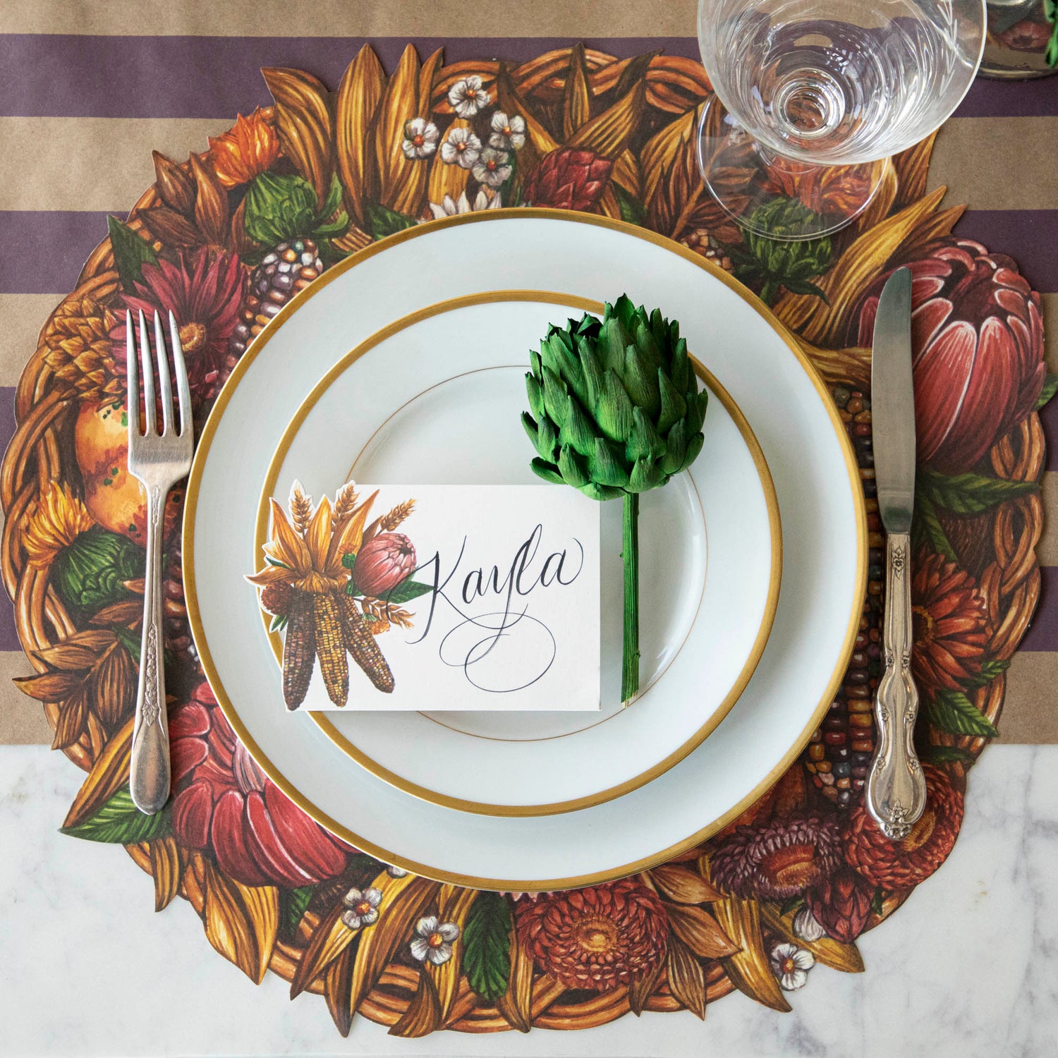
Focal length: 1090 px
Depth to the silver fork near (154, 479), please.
roughly 0.452 metres
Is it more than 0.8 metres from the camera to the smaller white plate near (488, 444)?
no
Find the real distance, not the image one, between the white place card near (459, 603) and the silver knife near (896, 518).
roughly 0.180 metres
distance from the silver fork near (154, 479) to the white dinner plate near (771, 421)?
roughly 0.253 metres
